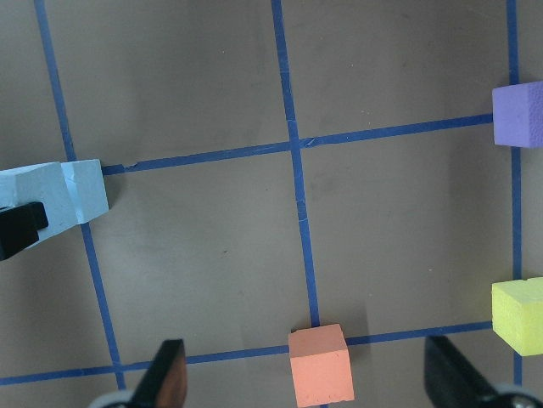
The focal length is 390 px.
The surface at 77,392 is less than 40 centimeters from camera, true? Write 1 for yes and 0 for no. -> 0
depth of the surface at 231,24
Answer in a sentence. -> Looking through the camera, the surface at 231,24 is about 40.7 centimeters away.
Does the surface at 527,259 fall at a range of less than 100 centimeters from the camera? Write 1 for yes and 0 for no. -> 1
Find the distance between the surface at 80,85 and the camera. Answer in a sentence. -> The camera depth at the surface at 80,85 is 42.1 centimeters.
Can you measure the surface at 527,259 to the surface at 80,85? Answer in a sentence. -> Measured point to point, the surface at 527,259 and the surface at 80,85 are 53.3 centimeters apart.
